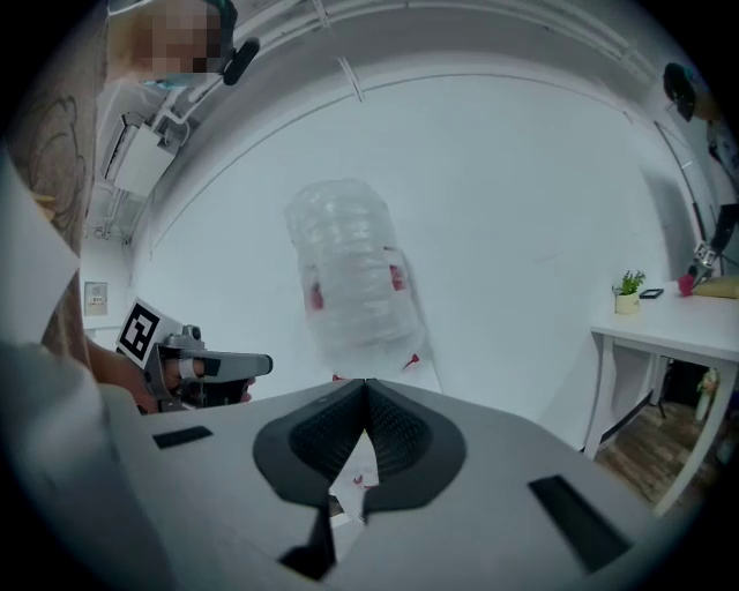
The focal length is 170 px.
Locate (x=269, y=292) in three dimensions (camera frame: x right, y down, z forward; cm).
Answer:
(-42.1, -0.5, 67.6)

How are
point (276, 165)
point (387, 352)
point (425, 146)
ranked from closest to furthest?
point (387, 352), point (425, 146), point (276, 165)

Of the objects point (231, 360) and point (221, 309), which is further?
point (221, 309)

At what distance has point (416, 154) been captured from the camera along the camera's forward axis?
0.560m

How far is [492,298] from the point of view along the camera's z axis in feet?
1.634

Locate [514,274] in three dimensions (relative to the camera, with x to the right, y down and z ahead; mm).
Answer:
(484, -66, 483)

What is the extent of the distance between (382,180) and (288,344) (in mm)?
737

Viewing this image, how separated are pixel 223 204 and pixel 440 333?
1.308m

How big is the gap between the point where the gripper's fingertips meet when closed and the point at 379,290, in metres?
0.248

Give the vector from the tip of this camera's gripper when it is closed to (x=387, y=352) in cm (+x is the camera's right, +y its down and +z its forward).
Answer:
(4.3, 6.7, 23.8)

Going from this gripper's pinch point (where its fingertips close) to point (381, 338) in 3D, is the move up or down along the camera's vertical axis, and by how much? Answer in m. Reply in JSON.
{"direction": "down", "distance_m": 0.037}

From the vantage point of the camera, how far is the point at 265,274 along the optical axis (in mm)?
685

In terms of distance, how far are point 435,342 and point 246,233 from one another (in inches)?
37.44

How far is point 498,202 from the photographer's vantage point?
49.6 cm

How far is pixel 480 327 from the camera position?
1.649ft

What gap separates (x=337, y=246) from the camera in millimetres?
342

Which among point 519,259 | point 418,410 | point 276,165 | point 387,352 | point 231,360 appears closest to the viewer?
point 418,410

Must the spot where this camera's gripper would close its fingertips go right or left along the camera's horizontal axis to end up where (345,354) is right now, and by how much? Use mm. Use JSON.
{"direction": "left", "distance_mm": 43}

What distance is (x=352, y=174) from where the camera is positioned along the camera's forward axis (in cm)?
61.2

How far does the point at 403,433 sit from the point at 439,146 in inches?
33.34

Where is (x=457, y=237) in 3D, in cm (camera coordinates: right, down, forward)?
(29.2, -18.8, 52.6)

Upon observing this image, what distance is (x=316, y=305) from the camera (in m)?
0.368

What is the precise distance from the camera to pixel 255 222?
0.713 meters

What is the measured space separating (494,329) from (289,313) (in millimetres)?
745

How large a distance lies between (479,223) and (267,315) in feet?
2.919

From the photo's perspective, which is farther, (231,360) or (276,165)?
(276,165)
